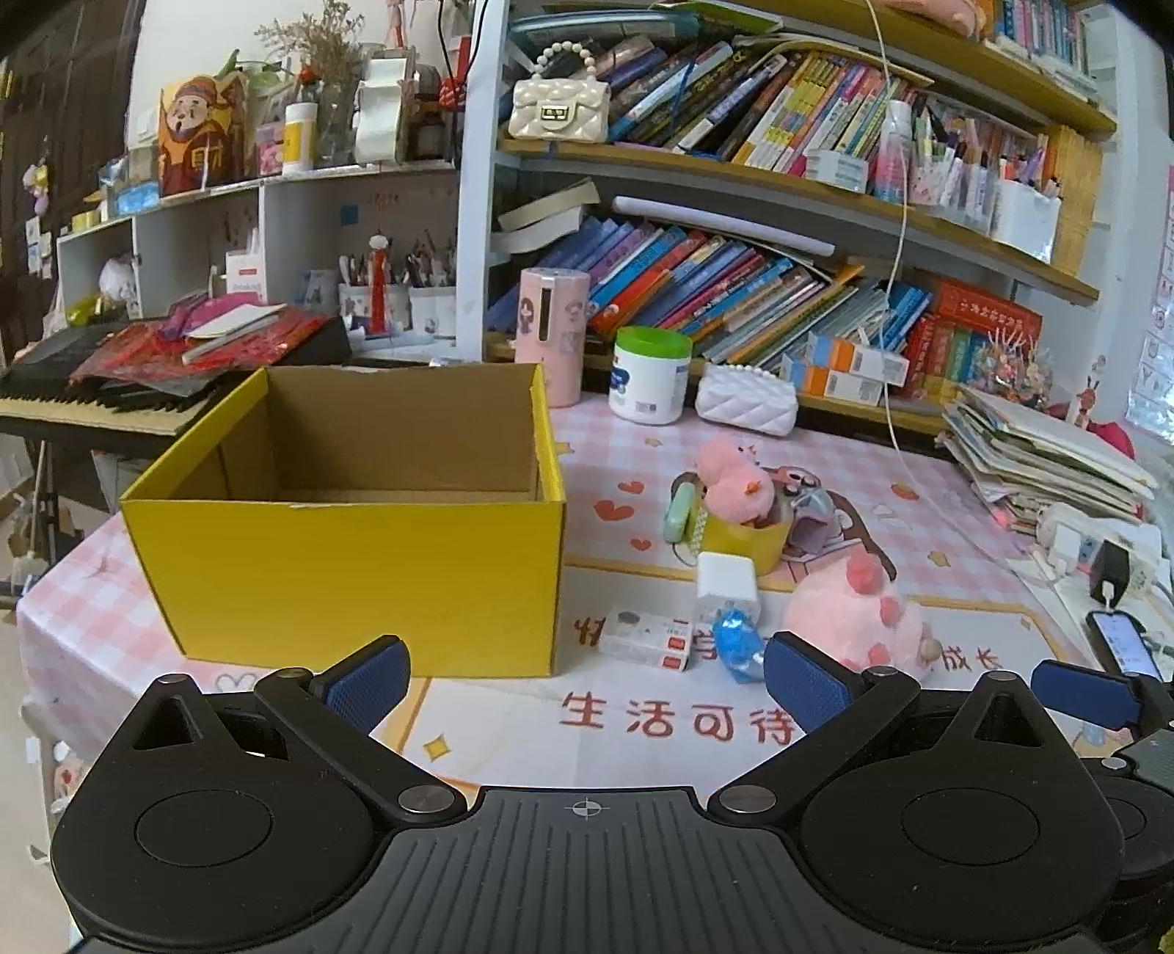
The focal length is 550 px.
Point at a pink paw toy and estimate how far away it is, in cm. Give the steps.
Location: (743, 494)
Edge pixels: (717, 517), (766, 474)
Size in pixels = √((766 - 717)² + (517 - 474)²) = 65 px
Actual size ≈ 5.1 cm
Depth = focal length × actual size / size in pixels = 550 × 5.1 / 65 = 43.2 cm
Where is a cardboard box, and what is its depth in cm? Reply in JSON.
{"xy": [328, 511], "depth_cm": 23.2}
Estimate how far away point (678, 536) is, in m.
0.429
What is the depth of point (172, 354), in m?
0.584
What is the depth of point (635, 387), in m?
0.615
